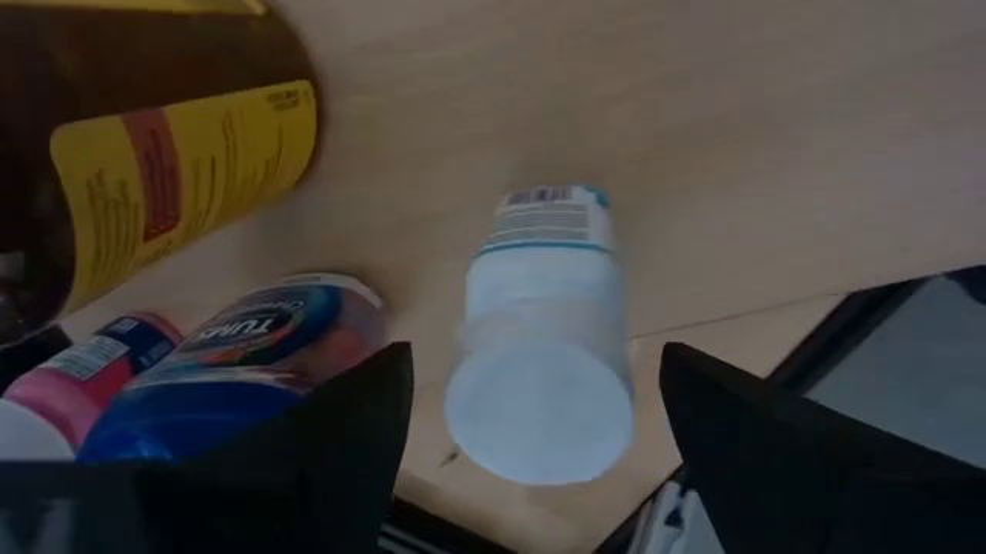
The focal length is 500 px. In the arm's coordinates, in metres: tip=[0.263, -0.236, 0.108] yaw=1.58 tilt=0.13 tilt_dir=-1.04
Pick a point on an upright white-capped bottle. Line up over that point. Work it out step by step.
Upright white-capped bottle: pixel (539, 362)
Spot straight below the gripper: (542, 368)
Offset right in the image ≈ 0.000 m
Offset up in the image ≈ 0.009 m
Image right, in the arm's axes = (cos(yaw), sin(yaw)) = (cos(1.58), sin(1.58)) = (-0.009, 1.000)
Image up, in the arm's axes = (-sin(yaw), cos(yaw)) = (-1.000, -0.009)
Move = offset right · image right + offset up · image up = 0.000 · (-0.009, 1.000) + 0.009 · (-1.000, -0.009) = (-0.009, 0.000) m
Target = tip + move = (0.263, -0.236) + (-0.009, 0.000) = (0.254, -0.236) m
Distance to move = √((-0.009)² + 0.000²) = 0.009 m
Lined up before moving (within 0.02 m)? 0.009 < 0.02, so yes
